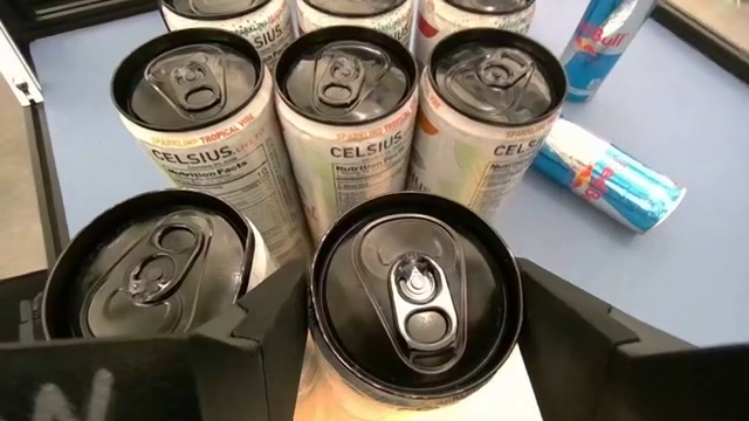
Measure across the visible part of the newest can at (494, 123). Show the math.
Real span ≈ 4.9 cm
Edges: (421, 94), (542, 142)
Span in the image = √((542 − 421)² + (142 − 94)²) = 130 px
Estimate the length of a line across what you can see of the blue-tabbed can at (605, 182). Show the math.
Real span ≈ 4.7 cm
Edges: (593, 203), (623, 153)
Span in the image = √((623 − 593)² + (203 − 153)²) = 58 px
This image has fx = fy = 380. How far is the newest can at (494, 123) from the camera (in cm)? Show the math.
Distance = focal length × real span / span in the image = 380 × 4.9 / 130 = 14.3 cm
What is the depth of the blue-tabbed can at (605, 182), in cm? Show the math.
Distance = focal length × real span / span in the image = 380 × 4.7 / 58 = 30.8 cm
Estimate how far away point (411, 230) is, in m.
0.109
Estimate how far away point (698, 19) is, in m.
0.483
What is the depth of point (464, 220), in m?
0.111
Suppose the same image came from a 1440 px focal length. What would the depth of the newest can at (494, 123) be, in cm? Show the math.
Distance = focal length × real span / span in the image = 1440 × 4.9 / 130 = 54.3 cm
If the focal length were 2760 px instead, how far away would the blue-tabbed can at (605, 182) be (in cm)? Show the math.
Distance = focal length × real span / span in the image = 2760 × 4.7 / 58 = 223.7 cm
